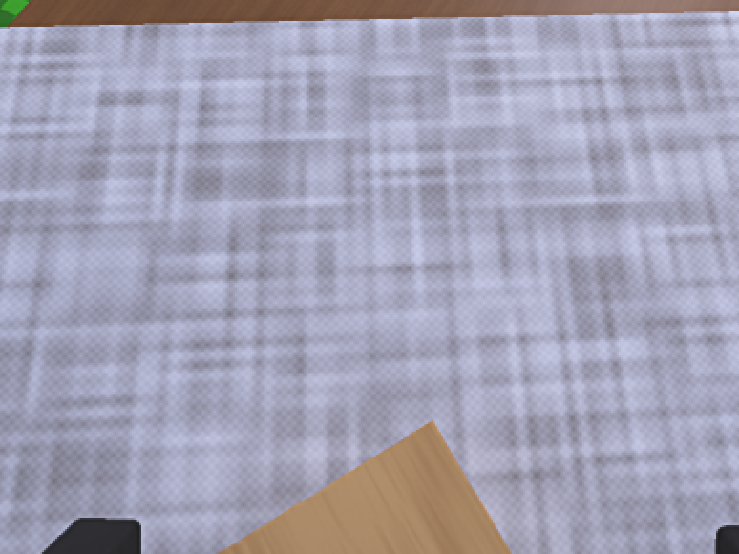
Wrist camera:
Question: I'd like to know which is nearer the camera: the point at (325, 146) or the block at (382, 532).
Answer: block at (382, 532)

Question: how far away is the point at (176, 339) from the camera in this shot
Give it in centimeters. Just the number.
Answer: 23.7

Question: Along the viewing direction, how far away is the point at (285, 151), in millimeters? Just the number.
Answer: 255

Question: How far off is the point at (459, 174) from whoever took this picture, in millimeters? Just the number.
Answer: 251

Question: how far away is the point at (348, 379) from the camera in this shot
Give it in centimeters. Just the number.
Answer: 23.1

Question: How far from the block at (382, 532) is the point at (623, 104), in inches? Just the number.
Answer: 6.3

